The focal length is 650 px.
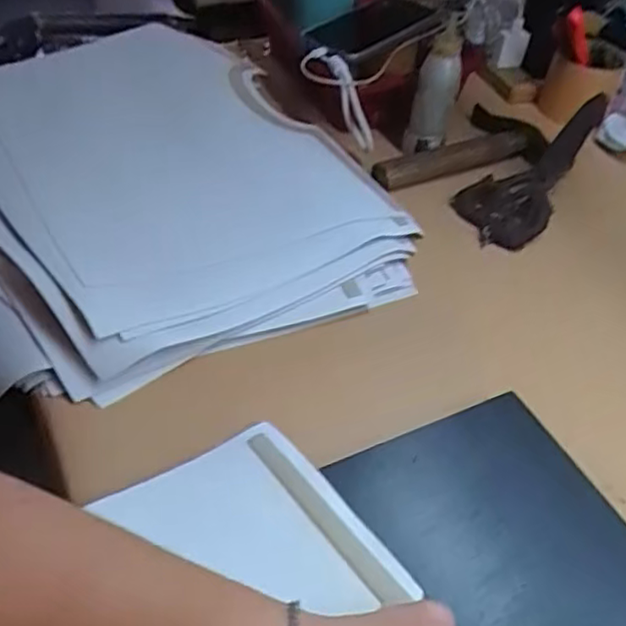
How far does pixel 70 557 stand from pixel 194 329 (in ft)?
0.720

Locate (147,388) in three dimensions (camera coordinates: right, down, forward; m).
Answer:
(-0.118, 0.054, 0.468)

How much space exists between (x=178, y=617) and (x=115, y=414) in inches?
8.72

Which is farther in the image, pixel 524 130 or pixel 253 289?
pixel 524 130

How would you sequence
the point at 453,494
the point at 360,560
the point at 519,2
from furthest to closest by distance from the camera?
the point at 519,2
the point at 453,494
the point at 360,560

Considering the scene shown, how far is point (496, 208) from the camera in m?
0.621

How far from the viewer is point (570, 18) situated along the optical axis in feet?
2.206

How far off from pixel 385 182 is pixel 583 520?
361 mm

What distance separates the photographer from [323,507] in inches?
14.84

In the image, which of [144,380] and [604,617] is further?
[144,380]

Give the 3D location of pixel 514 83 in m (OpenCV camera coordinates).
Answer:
(0.248, -0.282, 0.802)

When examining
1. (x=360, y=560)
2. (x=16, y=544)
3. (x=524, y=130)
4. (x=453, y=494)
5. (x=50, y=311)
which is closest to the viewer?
(x=16, y=544)

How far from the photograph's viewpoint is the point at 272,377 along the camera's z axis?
0.523 meters

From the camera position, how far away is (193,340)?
470 millimetres

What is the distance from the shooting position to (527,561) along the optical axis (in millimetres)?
382

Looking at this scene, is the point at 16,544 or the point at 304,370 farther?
the point at 304,370

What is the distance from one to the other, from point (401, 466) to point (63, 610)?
0.216m

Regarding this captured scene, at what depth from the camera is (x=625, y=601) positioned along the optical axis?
0.369 metres

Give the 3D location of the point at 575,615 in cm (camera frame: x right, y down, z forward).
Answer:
(14.5, 16.7, 36.1)

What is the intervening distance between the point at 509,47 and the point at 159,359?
0.586 metres

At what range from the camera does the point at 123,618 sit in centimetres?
26.1

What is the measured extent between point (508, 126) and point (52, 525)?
0.593 m

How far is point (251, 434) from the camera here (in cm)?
43.0
